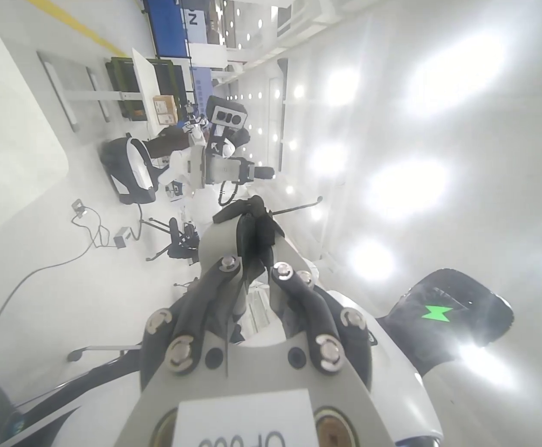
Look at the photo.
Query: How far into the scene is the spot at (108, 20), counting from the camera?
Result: 2.496 metres
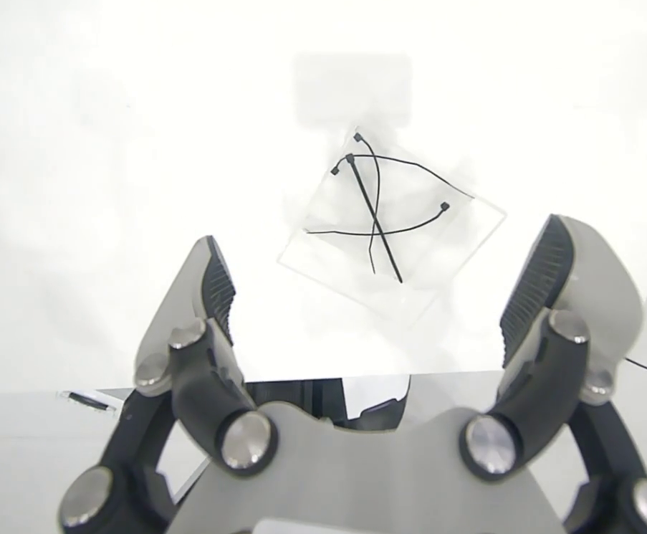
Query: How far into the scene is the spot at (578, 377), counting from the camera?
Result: 0.066 metres
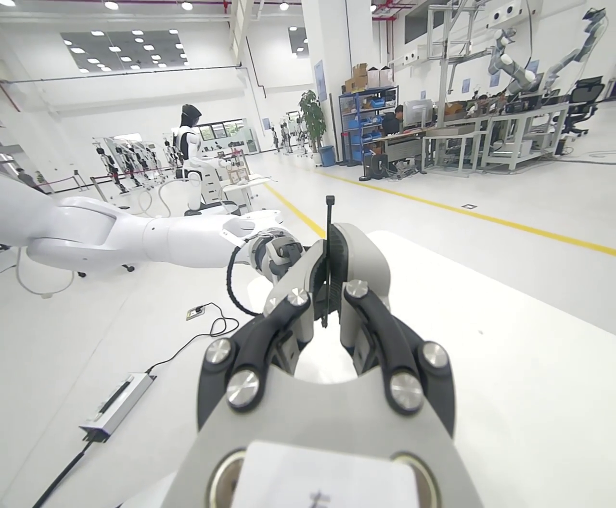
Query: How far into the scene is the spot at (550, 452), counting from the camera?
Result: 0.283 metres
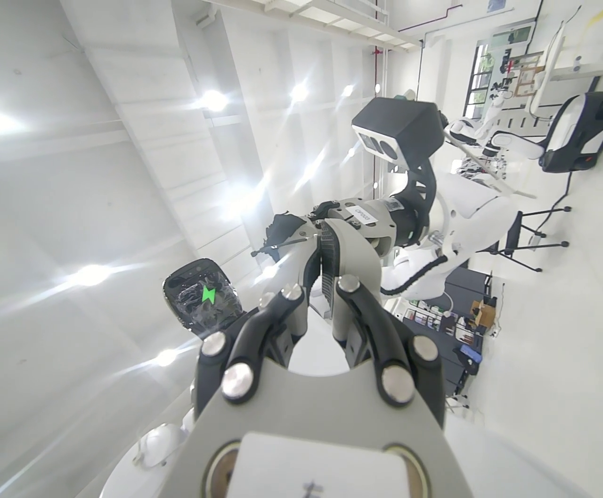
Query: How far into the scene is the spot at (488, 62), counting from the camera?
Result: 5.919 metres
